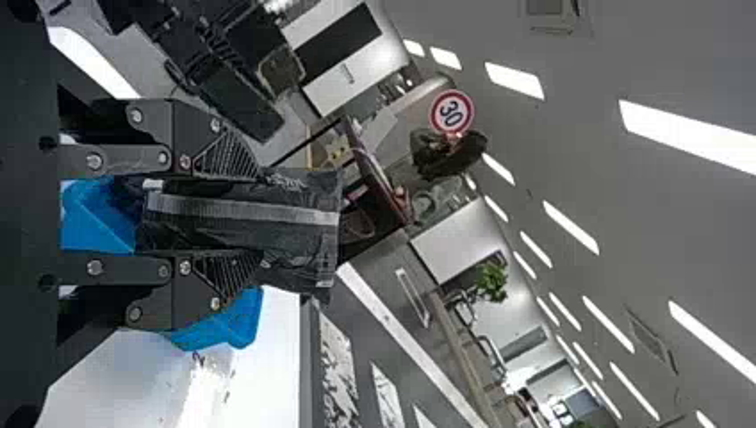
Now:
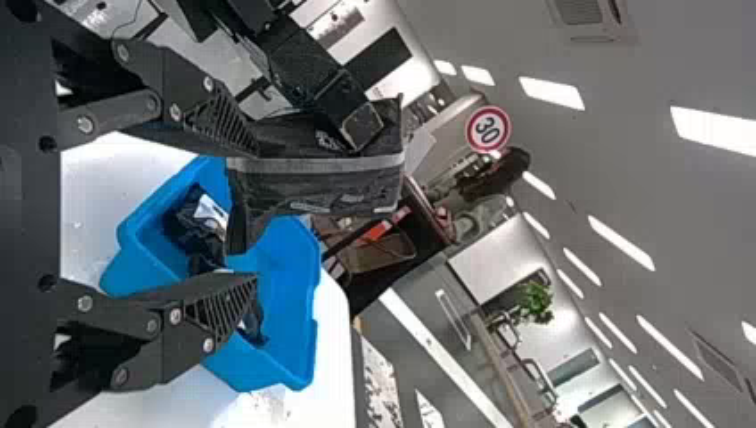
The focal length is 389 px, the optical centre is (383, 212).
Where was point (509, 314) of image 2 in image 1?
[466, 293]
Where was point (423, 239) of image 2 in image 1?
[383, 219]
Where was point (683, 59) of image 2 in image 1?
[633, 56]
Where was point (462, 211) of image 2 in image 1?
[421, 190]
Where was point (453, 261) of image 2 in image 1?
[416, 241]
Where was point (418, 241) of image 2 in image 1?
[377, 220]
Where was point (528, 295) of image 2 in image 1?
[485, 275]
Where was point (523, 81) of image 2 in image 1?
[488, 67]
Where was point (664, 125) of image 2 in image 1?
[612, 118]
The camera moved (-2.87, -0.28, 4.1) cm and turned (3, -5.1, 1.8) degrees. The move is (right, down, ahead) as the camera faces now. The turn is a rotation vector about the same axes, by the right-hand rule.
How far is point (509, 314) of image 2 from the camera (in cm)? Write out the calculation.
In image 1: (466, 293)
Lens distortion: small
Without the rotation = (466, 293) rotated by (-3, 5.1, -1.8) degrees = (507, 313)
Shift in x = 507 - 509 = -2 px, too small to triangulate
Estimated depth ≈ 703.7 cm
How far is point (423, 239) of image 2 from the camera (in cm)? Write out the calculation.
In image 1: (383, 219)
Lens distortion: small
Without the rotation = (383, 219) rotated by (-3, 5.1, -1.8) degrees = (418, 239)
Shift in x = 418 - 423 = -5 px, too small to triangulate
Estimated depth ≈ 205.1 cm
